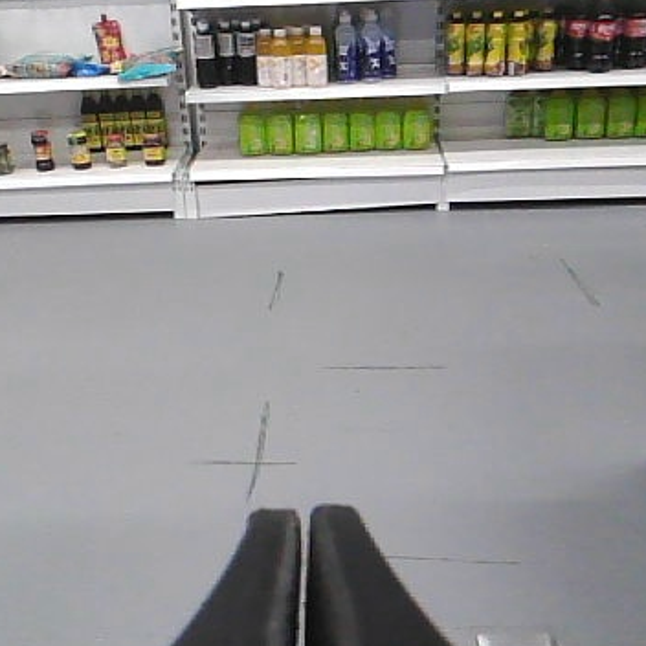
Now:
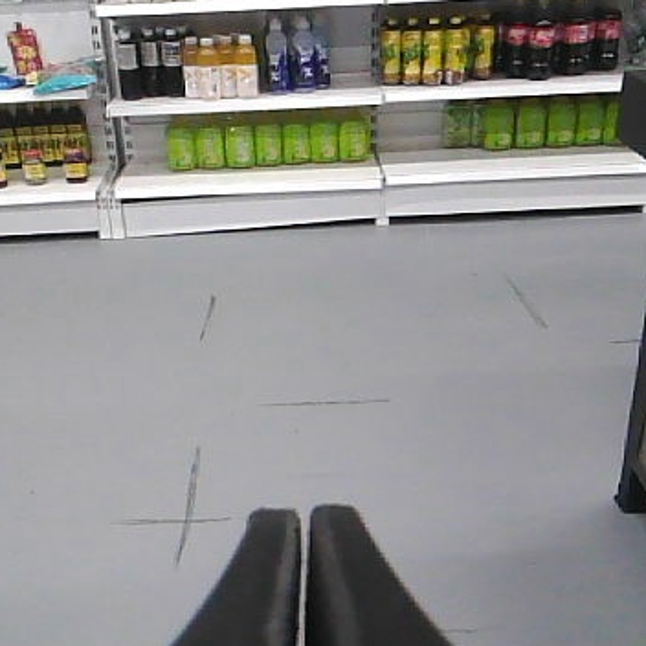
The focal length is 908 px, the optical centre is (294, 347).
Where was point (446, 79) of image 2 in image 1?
[509, 71]
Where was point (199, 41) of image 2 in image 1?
[272, 32]
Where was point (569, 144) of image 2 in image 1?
[629, 135]
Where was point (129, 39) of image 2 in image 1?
[207, 30]
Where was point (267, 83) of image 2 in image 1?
[335, 73]
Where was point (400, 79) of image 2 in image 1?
[464, 70]
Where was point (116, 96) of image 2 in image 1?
[193, 84]
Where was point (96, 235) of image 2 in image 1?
[171, 215]
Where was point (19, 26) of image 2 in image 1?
[104, 18]
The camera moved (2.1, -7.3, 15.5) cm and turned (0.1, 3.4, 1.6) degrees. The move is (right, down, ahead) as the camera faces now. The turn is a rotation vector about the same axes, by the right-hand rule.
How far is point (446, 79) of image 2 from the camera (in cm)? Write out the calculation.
Same point in image 1: (509, 71)
Lens distortion: small
Without the rotation = (509, 71) rotated by (-0.1, -3.4, -1.6) degrees = (445, 71)
Parallax in y = 71 - 79 = -8 px, too small to triangulate
Estimated depth ~ 289.1 cm
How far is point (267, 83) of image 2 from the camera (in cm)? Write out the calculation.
Same point in image 1: (335, 73)
Lens distortion: small
Without the rotation = (335, 73) rotated by (-0.1, -3.4, -1.6) degrees = (273, 75)
Parallax in y = 75 - 83 = -8 px, too small to triangulate
Estimated depth ~ 293.0 cm
